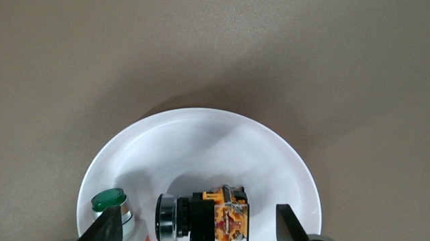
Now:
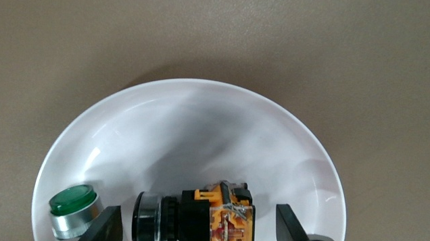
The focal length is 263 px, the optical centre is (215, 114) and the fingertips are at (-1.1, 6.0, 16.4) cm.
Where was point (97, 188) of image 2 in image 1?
[126, 191]
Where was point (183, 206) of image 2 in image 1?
[194, 204]
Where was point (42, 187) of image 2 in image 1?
[85, 190]
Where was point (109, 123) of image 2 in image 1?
[135, 141]
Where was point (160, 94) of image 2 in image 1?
[175, 118]
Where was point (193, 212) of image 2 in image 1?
[202, 209]
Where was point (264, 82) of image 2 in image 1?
[256, 107]
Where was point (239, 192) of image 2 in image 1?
[237, 193]
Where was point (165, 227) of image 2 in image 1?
[181, 221]
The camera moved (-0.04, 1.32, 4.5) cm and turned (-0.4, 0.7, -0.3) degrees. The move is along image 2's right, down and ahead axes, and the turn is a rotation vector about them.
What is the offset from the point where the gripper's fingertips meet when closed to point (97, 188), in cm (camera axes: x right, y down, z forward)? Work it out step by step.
In image 1: (126, 191)
Lens distortion: small
With the camera's turn undone = (126, 191) rotated by (0.4, -0.7, 0.3) degrees = (122, 189)
Shift in x = 122 − 97 = 25 px
Pixels from centre = 122 − 215 = -93 px
Depth = (focal length × move right − pixels from centre × move ahead) / shift = (263 × (-0.04) − (-93) × 4.5) / 25 = (-10.52 − (-418.5)) / 25 = 407.98 / 25 = 16.3 cm
Right of the camera ≈ -7.5 cm
Down from the camera ≈ 4.7 cm
From the fingertips = (right, down, depth) − fingertips = (-7.5, 4.7, 16.3) − (-1.1, 6.0, 16.4) = (-6.4, -1.3, -0.1) cm
Would the fingertips close on that exact spot? no
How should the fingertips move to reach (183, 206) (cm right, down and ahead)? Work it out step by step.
In image 1: (194, 204)
Lens distortion: small
With the camera's turn undone = (194, 204) rotated by (0.4, -0.7, 0.3) degrees = (190, 202)
Shift in x = 190 − 183 = 7 px, too small to triangulate
Depth ≈ 15.0 cm
Right of the camera = (x − centre x) × depth / focal length = (183 − 215) × 15.0 / 263 = -1.8 cm
Down from the camera = (y − centre y) × depth / focal length = (206 − 114) × 15.0 / 263 = 5.2 cm
From the fingertips = (right, down, depth) − fingertips = (-1.8, 5.2, 15.0) − (-1.1, 6.0, 16.4) = (-0.7, -0.8, -1.4) cm
Would the fingertips close on that exact spot? yes
